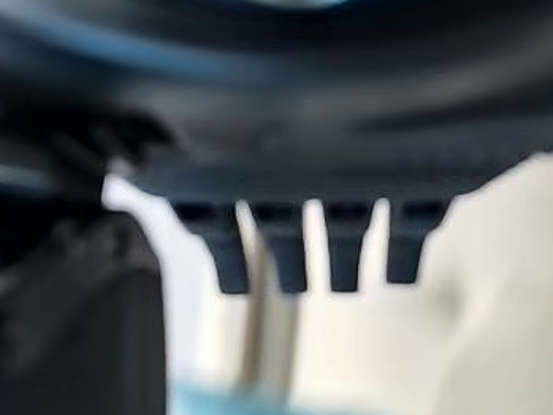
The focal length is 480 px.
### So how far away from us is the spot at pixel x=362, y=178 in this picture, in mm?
about 73 mm

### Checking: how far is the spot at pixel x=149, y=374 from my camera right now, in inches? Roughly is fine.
about 3 in

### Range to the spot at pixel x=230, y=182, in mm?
about 77 mm

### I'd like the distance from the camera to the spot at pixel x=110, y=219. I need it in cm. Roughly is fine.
about 7 cm

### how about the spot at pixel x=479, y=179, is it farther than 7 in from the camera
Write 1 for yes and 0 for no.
0

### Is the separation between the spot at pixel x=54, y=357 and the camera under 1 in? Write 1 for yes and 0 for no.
0

